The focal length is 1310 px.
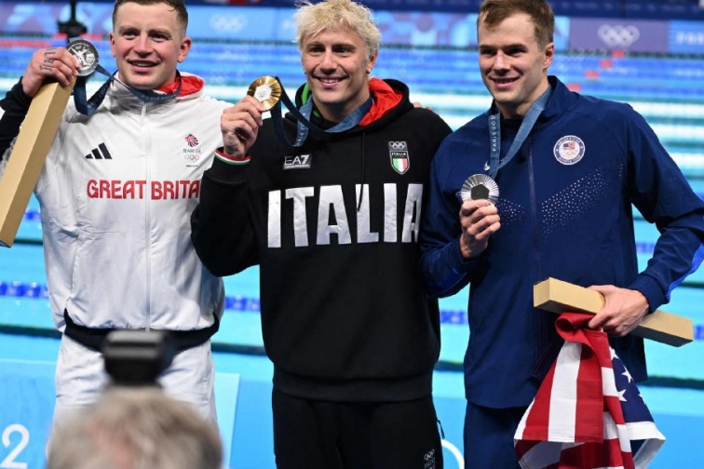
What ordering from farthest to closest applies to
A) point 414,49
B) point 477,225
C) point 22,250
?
point 414,49 → point 22,250 → point 477,225

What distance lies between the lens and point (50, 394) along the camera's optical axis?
4.10 m

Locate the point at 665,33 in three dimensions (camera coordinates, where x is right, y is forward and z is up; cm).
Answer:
(387, 1648, 249)

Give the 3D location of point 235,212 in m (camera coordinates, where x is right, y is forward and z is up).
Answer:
(-0.29, 3.22, 0.05)

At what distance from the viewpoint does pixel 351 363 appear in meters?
3.19

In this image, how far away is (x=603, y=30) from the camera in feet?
54.1

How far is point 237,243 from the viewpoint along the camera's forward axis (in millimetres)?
3265

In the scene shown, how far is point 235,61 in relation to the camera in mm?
15081

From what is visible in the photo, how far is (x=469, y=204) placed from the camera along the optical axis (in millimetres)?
2947

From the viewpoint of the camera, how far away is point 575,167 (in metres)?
3.18

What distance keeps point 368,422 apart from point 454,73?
1165 cm

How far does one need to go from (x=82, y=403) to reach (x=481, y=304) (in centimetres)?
106

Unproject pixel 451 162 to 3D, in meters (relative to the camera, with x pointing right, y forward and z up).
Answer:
(0.24, 3.22, 0.18)

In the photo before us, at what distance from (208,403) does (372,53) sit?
987 mm

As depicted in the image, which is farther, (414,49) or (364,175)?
(414,49)

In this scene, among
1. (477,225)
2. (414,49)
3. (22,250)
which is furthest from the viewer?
(414,49)

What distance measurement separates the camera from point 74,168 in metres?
3.40

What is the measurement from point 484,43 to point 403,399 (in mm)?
885

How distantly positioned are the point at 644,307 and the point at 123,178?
4.40 feet

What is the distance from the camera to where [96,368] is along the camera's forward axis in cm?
334

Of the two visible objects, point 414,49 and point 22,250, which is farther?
point 414,49

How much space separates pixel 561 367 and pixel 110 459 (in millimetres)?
1826
